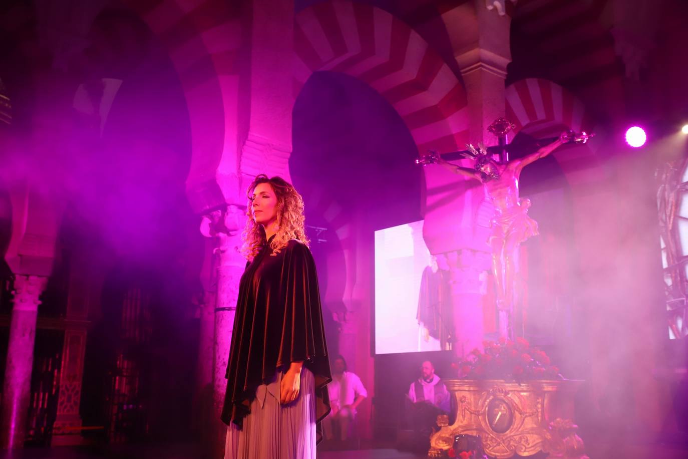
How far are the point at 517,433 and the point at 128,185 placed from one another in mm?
8202

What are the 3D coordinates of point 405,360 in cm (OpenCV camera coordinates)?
(103, 218, 978)

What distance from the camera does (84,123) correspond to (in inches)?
354

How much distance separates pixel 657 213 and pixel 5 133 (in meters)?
9.09

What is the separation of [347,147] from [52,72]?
518 centimetres

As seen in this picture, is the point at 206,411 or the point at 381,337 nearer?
the point at 206,411

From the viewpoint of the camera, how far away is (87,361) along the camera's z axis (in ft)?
36.9

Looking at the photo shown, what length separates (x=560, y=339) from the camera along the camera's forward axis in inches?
343

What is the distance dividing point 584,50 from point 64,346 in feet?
32.6

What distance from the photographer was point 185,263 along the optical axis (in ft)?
36.8

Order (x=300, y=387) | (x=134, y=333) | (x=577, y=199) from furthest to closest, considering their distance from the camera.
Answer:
1. (x=134, y=333)
2. (x=577, y=199)
3. (x=300, y=387)

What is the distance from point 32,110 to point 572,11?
276 inches

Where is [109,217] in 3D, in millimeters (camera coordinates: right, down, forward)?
(-4417, -231, 11094)

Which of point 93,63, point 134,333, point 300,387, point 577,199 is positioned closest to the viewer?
point 300,387

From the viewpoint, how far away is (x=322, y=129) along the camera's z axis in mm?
10203

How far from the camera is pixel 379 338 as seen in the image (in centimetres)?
1014

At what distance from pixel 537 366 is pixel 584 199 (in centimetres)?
462

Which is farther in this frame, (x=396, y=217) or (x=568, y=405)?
(x=396, y=217)

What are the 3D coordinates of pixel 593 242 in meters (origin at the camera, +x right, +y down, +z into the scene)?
(3.66, 0.19, 8.62)

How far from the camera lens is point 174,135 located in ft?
31.1

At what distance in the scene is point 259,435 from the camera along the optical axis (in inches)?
87.4

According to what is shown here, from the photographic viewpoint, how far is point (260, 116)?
4.78m

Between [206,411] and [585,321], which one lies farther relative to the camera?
[585,321]
